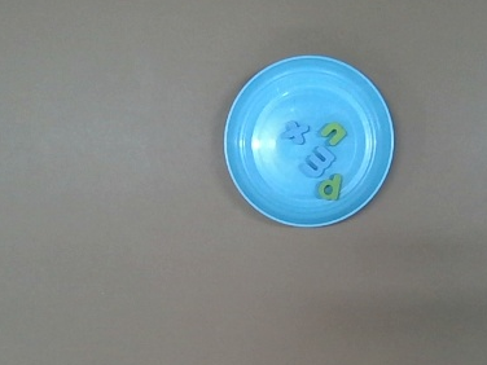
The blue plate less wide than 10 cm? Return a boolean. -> false
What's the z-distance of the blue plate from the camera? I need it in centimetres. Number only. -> 60.8
